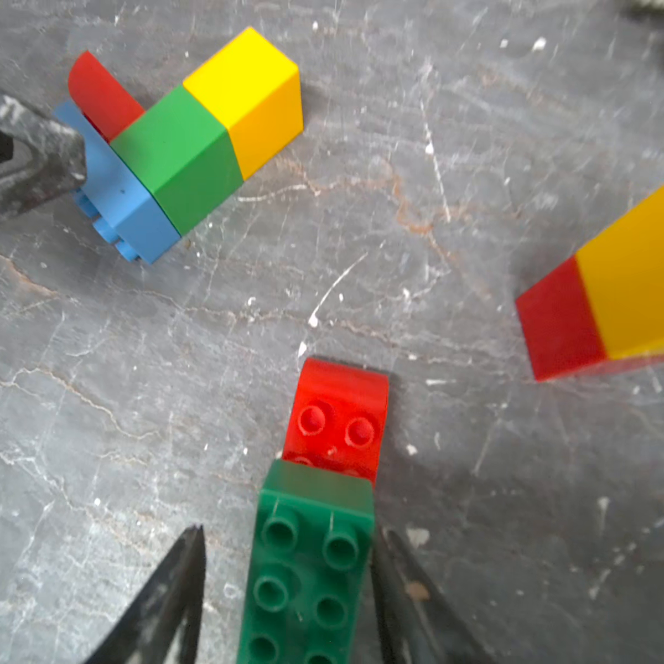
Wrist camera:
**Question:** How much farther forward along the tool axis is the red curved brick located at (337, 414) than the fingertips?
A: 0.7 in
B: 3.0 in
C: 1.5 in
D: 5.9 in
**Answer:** C: 1.5 in

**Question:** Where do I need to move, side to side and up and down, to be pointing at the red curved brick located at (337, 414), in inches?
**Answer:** 0.5 in to the right / 0.4 in up

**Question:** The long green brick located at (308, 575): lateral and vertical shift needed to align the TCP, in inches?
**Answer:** 0.1 in to the right / 0.2 in down

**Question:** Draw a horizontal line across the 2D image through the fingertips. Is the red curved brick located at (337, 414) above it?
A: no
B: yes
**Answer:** B: yes

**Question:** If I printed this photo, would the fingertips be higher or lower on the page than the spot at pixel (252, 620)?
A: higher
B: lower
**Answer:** A: higher

